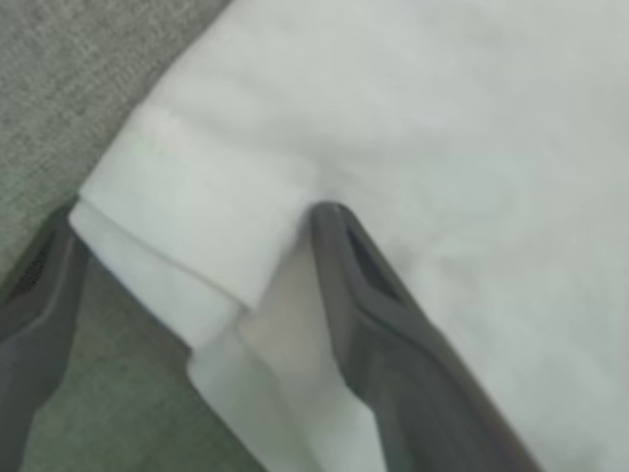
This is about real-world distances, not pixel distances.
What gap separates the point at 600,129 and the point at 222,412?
0.083 m

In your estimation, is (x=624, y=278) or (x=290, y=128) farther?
(x=624, y=278)

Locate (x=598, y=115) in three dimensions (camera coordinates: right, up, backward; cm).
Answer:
(4.9, 2.2, -11.5)

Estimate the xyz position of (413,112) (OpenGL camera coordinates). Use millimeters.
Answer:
(16, 21, -102)

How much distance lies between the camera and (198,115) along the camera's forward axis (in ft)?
0.297

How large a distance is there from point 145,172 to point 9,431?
0.042 metres

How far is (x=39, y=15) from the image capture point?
0.271ft

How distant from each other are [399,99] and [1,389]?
7.4 centimetres

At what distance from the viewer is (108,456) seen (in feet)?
0.305

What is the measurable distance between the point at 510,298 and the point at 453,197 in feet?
0.068

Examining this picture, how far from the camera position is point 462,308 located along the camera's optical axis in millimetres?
111

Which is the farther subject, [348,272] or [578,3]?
[578,3]

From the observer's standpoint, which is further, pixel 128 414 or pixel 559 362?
pixel 559 362

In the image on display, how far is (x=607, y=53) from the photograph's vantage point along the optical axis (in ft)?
0.374

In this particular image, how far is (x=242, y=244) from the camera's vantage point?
9.4 cm

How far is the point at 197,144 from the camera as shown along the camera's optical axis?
0.091 meters

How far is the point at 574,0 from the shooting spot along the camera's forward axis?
0.110 metres

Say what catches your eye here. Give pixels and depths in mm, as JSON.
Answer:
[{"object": "white sleeve", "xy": [434, 45], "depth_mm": 102}]
